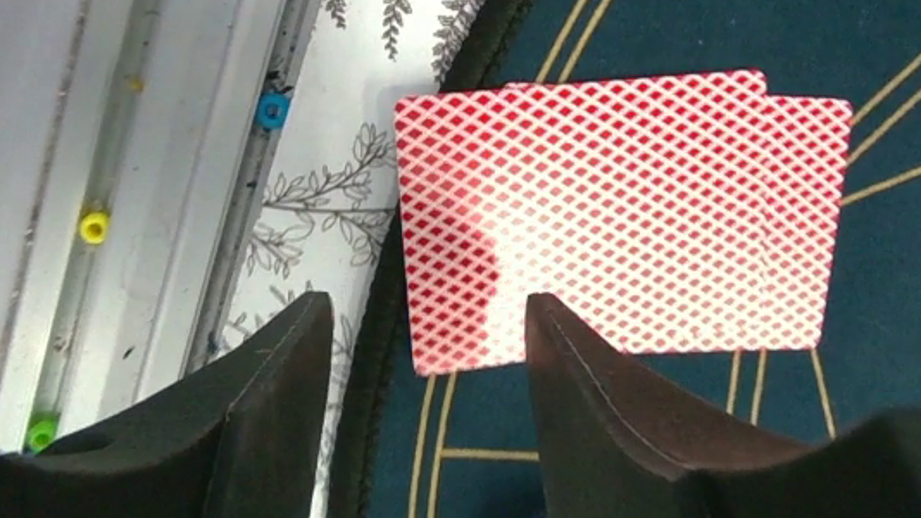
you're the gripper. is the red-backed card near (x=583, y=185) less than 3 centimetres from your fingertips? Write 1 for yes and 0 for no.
0

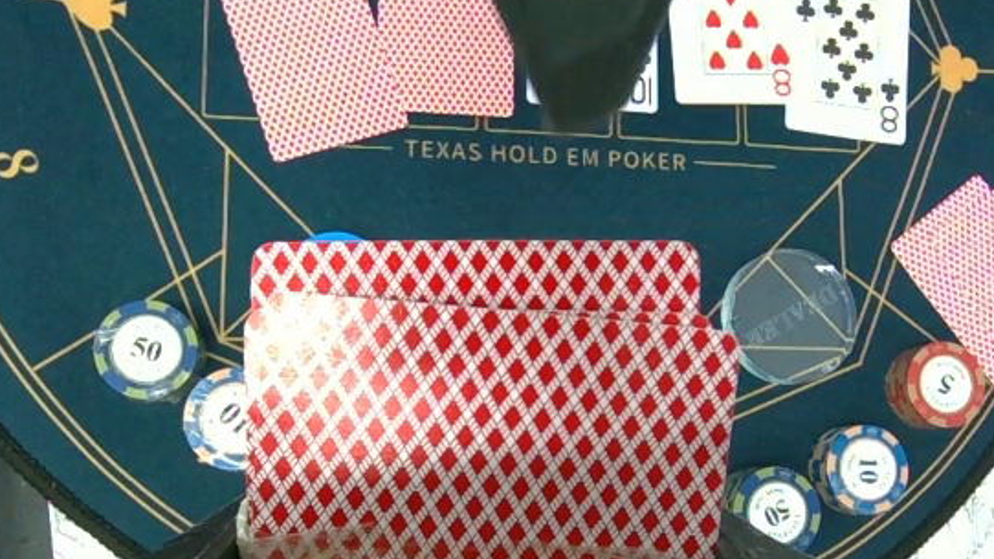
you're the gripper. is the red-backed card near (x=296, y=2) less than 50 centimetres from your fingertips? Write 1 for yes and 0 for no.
1

